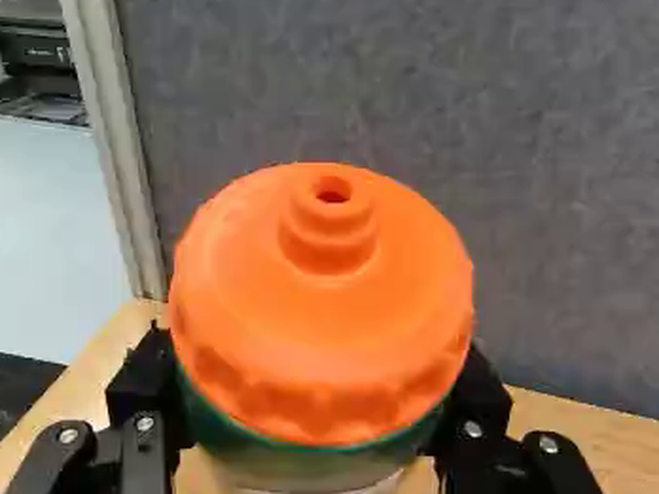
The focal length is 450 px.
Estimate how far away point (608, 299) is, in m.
0.420
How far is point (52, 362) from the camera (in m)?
1.328
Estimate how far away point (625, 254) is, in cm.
39.3
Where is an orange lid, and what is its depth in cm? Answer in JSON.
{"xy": [320, 303], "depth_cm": 8.8}
